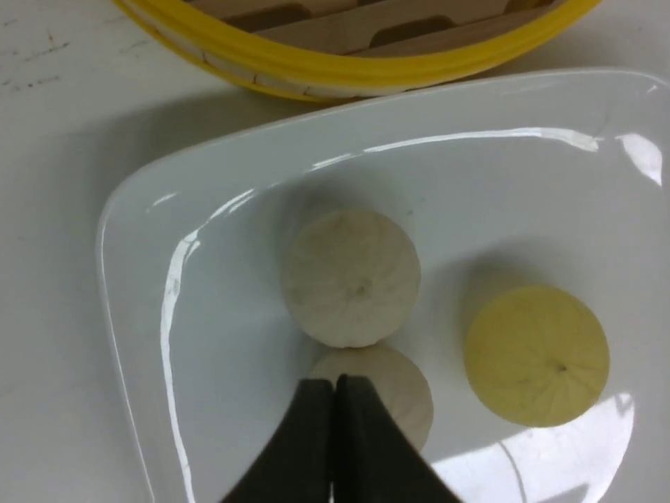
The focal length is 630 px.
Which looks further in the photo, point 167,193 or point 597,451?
point 597,451

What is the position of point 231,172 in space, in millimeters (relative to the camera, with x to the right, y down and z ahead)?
(-39, -29, 233)

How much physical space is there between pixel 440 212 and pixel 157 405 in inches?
5.34

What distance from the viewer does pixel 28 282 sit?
0.801 feet

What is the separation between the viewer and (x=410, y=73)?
0.191 meters

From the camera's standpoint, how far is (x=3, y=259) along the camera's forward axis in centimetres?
24.2

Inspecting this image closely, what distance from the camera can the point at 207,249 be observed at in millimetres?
242

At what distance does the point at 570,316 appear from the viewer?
0.235 metres

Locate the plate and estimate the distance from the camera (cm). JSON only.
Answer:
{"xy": [138, 210], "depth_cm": 22.6}

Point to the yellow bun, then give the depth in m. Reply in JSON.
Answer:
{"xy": [537, 355], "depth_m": 0.230}

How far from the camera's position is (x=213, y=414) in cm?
25.3

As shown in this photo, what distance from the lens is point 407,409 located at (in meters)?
0.225

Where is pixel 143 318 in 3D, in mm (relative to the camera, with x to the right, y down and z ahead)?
(-73, 26, 237)

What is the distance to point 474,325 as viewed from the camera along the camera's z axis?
9.70 inches

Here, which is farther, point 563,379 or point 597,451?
point 597,451

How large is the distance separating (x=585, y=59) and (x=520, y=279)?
0.095 meters

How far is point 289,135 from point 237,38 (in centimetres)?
5.3

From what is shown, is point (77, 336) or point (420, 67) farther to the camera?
point (77, 336)

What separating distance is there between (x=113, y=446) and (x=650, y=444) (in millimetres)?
233
